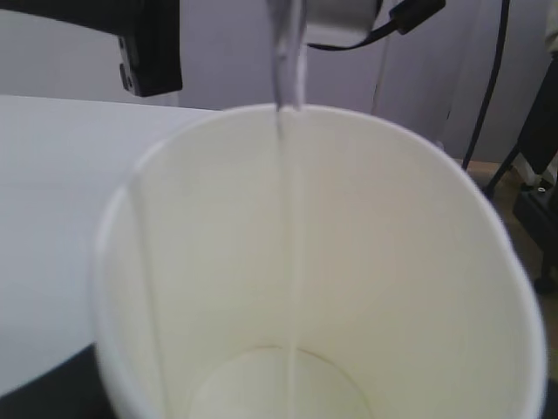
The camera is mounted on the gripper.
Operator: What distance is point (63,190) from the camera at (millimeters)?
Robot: 414 millimeters
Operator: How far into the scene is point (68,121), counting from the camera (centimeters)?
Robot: 54.4 centimeters
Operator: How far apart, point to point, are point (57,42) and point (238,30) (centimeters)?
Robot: 77.0 centimeters
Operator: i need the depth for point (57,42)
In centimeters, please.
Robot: 81.3 centimeters
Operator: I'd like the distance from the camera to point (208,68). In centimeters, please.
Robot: 153.4 centimeters
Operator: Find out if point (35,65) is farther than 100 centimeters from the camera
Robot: no
